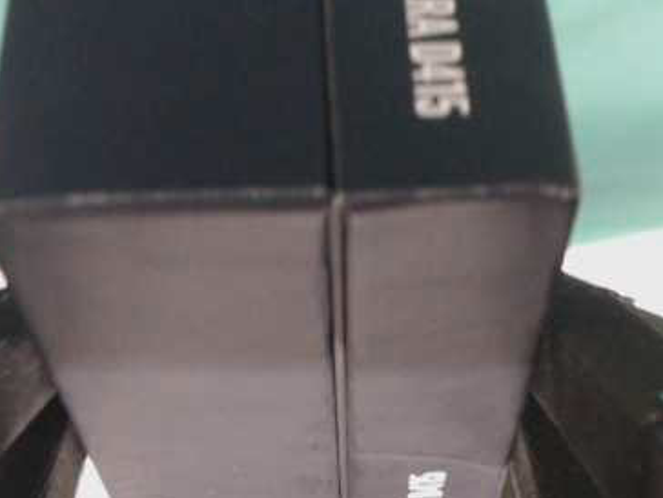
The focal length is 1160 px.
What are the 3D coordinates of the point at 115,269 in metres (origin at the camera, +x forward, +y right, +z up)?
(0.101, -0.019, -0.002)

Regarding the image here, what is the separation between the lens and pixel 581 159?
52.1 cm

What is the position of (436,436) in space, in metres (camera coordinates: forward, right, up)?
(0.128, 0.011, -0.021)

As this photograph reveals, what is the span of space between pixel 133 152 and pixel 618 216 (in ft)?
1.547

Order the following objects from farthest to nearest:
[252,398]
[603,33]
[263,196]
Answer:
1. [603,33]
2. [252,398]
3. [263,196]

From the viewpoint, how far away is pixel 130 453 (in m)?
0.129

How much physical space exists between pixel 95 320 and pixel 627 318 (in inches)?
2.28

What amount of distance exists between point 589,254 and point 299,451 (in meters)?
0.443

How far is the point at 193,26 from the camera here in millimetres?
104

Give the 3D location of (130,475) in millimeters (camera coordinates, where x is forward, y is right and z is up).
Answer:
(134, -23, -26)

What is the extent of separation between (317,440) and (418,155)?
4.3 cm

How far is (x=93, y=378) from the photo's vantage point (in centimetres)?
11.6

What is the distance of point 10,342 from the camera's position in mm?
122

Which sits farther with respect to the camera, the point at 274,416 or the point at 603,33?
the point at 603,33

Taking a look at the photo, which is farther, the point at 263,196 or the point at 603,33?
the point at 603,33

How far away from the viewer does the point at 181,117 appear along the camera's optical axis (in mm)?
98

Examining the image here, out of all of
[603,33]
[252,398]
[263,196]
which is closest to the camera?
[263,196]

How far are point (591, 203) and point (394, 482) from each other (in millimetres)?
418

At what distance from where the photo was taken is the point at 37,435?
0.140m

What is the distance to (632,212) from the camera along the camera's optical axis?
0.544 metres

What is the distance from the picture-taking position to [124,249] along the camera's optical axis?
98 mm

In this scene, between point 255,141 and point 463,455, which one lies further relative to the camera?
point 463,455

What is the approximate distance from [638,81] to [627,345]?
1.330 ft
